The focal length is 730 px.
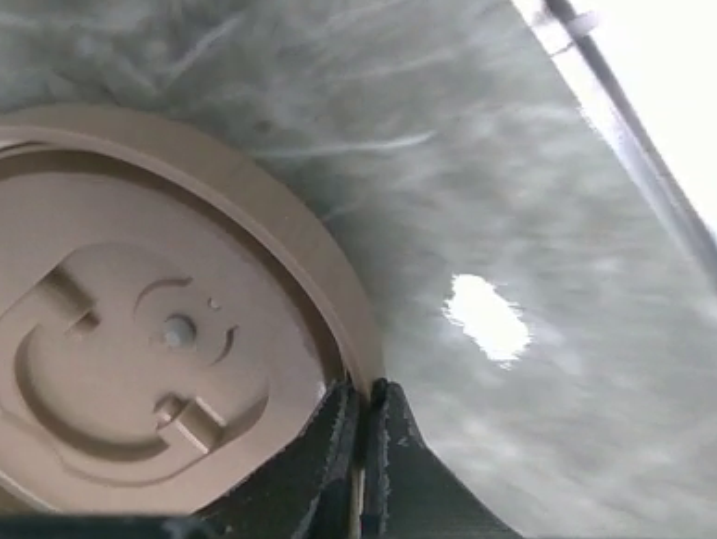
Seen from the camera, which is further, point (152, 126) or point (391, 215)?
point (391, 215)

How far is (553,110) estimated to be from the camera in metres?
0.15

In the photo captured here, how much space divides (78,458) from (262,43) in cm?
10.2

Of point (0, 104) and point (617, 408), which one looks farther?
point (617, 408)

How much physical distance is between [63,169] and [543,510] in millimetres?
142

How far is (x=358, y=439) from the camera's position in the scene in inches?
4.50

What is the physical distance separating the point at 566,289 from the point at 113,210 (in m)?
0.10

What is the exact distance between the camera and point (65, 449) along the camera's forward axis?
16.8 cm

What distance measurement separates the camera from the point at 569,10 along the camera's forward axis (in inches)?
5.45

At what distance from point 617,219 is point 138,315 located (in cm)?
10.4

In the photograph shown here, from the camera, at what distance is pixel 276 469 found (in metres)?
0.10

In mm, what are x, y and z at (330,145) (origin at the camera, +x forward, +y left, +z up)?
(152, 5, 25)

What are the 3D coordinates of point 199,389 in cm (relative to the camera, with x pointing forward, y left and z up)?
(15.9, 3.5, -2.6)

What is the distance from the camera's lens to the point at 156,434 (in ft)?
0.55

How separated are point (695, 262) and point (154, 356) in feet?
0.39

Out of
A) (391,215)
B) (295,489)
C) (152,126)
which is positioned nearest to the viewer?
(295,489)

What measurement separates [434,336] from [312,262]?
0.05 meters

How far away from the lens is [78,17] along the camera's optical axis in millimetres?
145

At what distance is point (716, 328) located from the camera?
0.16 m

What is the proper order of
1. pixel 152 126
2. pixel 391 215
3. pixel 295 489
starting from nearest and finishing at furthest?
pixel 295 489 → pixel 152 126 → pixel 391 215

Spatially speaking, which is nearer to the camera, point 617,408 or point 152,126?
point 152,126

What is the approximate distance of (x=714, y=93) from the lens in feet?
0.47

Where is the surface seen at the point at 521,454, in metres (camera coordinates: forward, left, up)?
(0.182, -0.042, -0.048)
